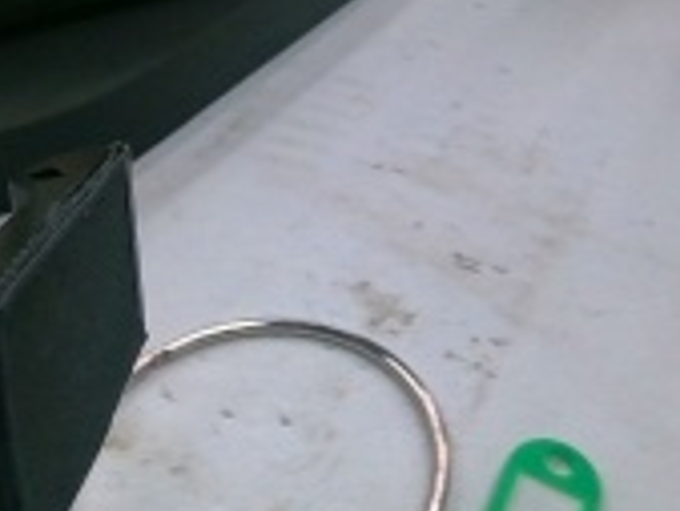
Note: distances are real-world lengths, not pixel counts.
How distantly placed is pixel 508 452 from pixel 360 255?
0.249ft

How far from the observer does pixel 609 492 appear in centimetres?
19.9

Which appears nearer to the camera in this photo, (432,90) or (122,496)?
(122,496)

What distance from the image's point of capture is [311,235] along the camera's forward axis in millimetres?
263

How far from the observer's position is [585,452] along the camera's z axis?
8.13 inches

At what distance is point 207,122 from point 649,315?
161 mm

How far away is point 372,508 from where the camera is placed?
0.645ft

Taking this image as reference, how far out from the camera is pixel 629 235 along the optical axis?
26.2 centimetres

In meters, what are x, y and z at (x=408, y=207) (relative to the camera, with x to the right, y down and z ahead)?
(0.021, -0.016, 0.273)

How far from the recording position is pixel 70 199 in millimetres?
89

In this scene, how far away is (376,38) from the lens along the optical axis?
13.91 inches

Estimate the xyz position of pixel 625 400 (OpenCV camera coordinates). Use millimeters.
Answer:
(71, 35, 218)

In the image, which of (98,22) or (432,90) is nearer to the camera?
(432,90)

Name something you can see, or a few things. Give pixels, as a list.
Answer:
- key ring (279,456)

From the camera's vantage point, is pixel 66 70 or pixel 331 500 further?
pixel 66 70

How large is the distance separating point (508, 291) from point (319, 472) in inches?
3.05

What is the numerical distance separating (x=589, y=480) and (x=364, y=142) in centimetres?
14.2

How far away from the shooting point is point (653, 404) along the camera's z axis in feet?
0.71
